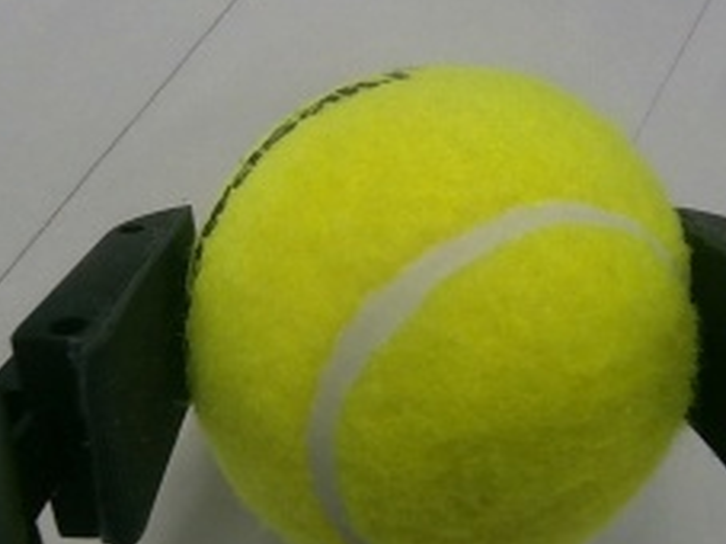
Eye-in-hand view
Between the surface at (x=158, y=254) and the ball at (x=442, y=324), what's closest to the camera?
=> The ball at (x=442, y=324)
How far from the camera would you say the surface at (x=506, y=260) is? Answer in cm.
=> 7.3 cm
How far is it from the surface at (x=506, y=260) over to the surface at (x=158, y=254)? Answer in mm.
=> 47 mm
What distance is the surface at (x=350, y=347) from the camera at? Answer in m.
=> 0.074 m
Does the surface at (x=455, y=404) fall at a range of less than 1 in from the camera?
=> No
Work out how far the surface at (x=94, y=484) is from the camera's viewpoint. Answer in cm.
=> 7.7 cm
